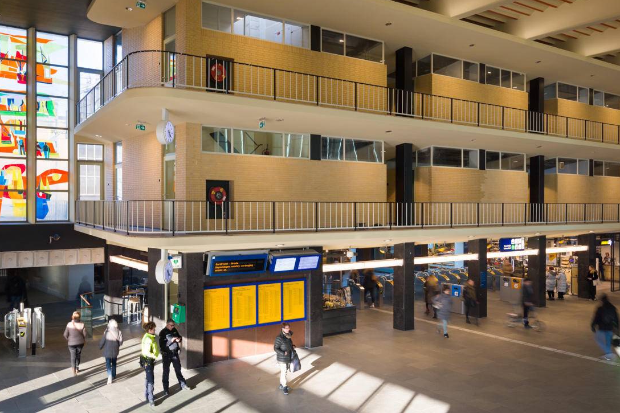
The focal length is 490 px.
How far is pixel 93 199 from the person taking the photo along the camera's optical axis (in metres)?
17.7

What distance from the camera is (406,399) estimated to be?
32.6 ft

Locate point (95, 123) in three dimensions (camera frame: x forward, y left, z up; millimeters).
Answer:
(13460, 6171, 2375)

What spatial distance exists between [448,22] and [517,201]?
8.84 meters

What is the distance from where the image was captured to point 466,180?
1819 cm

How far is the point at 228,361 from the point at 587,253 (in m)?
17.5

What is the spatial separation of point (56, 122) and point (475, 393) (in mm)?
16414

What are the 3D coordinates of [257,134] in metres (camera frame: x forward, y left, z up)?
(13.14, 1.43, 1.97)

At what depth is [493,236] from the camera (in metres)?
17.8

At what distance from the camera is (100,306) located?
56.6ft

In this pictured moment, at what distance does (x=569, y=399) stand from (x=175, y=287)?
29.9ft

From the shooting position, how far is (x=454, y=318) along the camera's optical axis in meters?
17.8

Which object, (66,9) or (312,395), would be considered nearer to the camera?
(312,395)

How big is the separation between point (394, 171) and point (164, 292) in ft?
39.4

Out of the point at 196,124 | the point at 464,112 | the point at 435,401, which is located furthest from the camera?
the point at 464,112

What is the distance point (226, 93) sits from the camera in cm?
1170

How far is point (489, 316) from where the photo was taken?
1820 cm

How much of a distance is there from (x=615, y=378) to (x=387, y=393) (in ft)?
17.6

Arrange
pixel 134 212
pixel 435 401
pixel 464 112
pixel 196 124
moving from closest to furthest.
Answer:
pixel 435 401, pixel 196 124, pixel 134 212, pixel 464 112

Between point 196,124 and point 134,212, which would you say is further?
point 134,212

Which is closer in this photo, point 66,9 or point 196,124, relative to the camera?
point 196,124

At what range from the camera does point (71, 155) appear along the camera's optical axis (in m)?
17.8

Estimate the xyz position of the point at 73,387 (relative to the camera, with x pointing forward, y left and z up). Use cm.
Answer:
(1003, 498, -380)
